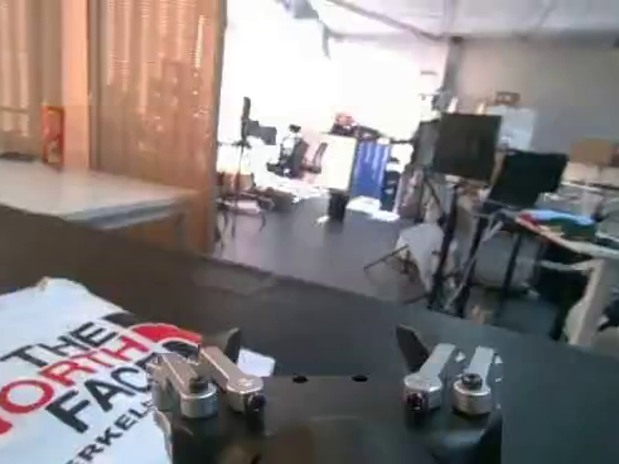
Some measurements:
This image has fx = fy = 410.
Question: Which of the two, pixel (542, 225) or the printed shirt at (17, 371), is further from the camera?
Answer: pixel (542, 225)

Question: Which of pixel (156, 184) and pixel (143, 163) is at the greater distance from the camera?
Answer: pixel (143, 163)

Question: Estimate the camera's range to pixel (290, 68). Measure in m. Number only.
Answer: 6.7

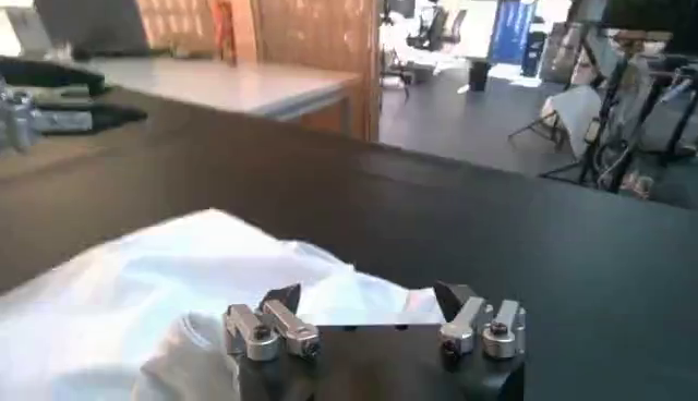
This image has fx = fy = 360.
Question: Which of the two, the crumpled white fabric at (164, 294) or pixel (63, 178), is further from the camera?
Answer: pixel (63, 178)

Question: Which of pixel (574, 125) and pixel (189, 61) is at the greater distance from the camera?
Answer: pixel (574, 125)

Question: Estimate the camera's range to pixel (47, 380). Measure in m. Number only.
Answer: 0.2

